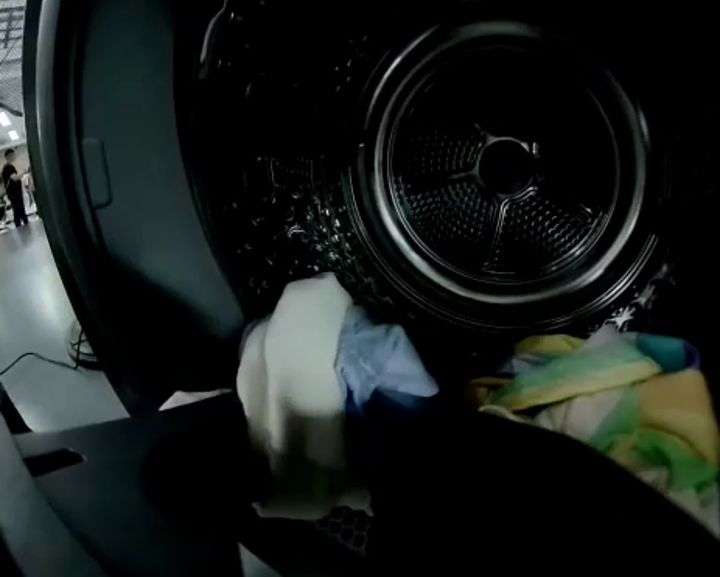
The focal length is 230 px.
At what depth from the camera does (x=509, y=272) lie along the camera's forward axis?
41.8 cm

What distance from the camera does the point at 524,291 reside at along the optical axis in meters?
0.41

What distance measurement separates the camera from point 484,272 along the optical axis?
1.437ft

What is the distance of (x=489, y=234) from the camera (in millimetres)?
412

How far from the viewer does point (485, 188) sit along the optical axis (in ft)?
1.25

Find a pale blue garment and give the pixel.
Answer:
(387, 355)

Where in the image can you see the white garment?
(299, 384)

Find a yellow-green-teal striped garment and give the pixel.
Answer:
(615, 408)

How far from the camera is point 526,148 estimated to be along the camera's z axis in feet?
1.06
